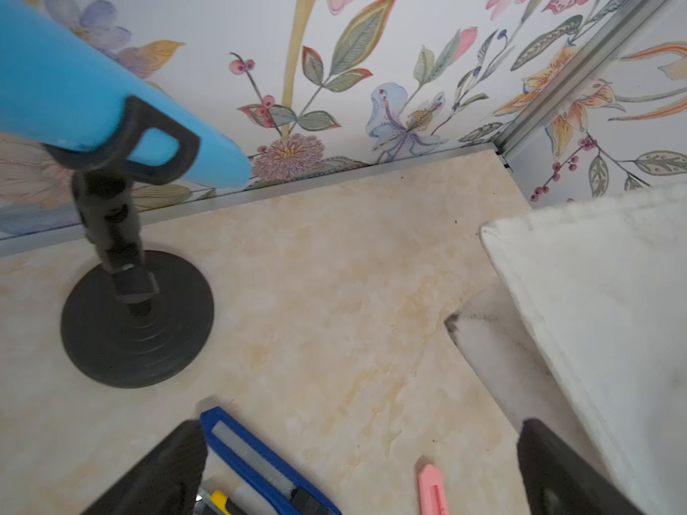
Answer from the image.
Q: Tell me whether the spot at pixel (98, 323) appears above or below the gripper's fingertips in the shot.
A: Above.
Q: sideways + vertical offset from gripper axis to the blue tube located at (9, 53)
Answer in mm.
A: Left: 87 millimeters; up: 89 millimeters.
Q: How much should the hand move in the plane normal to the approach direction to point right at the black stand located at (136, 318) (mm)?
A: Left: 187 millimeters; down: 90 millimeters.
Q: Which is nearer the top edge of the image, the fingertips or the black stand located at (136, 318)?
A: The black stand located at (136, 318).
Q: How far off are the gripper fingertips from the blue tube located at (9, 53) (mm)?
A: Approx. 129 millimeters.
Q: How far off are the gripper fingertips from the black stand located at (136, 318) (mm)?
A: Approx. 266 millimeters.
